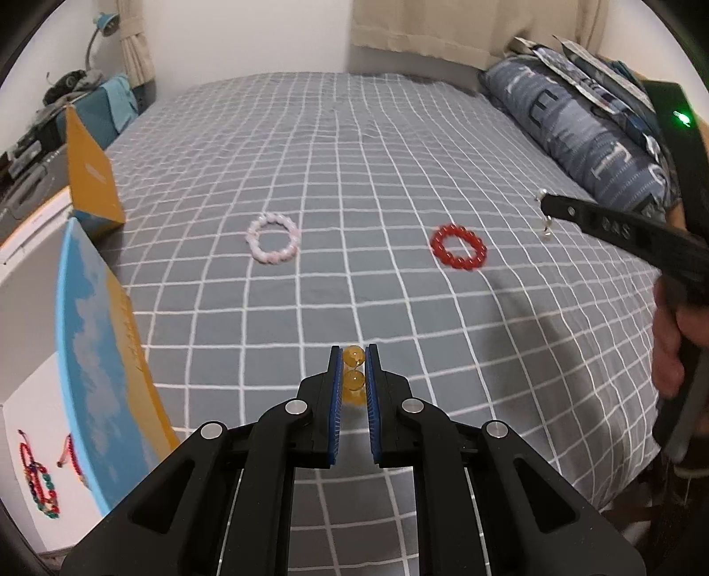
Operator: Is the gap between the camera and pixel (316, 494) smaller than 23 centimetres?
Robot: Yes
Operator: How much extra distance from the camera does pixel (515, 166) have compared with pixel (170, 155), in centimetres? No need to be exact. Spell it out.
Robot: Seven centimetres
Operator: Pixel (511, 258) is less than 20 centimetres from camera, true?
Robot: No
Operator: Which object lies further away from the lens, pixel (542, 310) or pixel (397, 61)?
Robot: Pixel (397, 61)
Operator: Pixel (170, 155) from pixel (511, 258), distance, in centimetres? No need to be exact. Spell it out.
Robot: Seventy centimetres
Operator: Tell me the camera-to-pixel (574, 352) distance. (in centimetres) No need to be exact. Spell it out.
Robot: Twenty-three centimetres
